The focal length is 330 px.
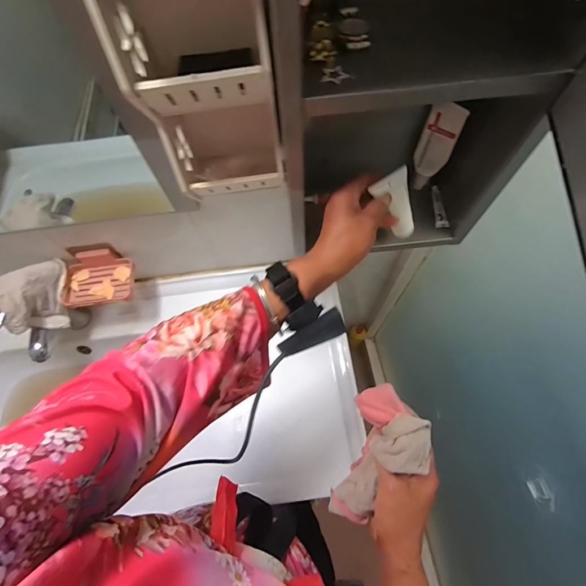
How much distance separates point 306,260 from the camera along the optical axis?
346 mm

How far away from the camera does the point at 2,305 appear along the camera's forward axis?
536 mm

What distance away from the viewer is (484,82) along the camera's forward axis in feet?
0.872

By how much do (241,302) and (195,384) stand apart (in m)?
0.086

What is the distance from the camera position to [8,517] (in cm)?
17.3

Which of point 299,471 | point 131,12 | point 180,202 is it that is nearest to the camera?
point 131,12

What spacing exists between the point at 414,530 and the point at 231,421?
1.162 feet

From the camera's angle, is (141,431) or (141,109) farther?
(141,109)

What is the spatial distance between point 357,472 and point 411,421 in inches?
3.50

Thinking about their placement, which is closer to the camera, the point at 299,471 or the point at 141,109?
the point at 141,109

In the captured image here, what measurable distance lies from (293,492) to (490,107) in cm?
64.9

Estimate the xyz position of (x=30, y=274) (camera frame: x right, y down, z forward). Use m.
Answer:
(-0.454, -0.032, 0.573)

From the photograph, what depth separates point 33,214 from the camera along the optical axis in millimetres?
603

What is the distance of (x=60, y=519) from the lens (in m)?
0.195

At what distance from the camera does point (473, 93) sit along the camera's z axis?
271 mm

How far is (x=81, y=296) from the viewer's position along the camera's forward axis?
0.633 m

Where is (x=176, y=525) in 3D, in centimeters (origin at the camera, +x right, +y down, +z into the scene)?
(-9.7, 19.4, 27.5)

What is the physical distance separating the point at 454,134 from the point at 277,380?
19.10 inches

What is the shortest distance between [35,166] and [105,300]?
1.796 ft

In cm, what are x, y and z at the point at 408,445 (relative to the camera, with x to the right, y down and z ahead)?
(11.7, 15.4, 33.4)

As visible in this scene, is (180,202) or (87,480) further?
(180,202)

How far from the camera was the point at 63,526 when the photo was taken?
198 mm

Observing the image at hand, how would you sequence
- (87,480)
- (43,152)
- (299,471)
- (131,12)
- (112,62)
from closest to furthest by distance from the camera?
(87,480) → (112,62) → (131,12) → (299,471) → (43,152)
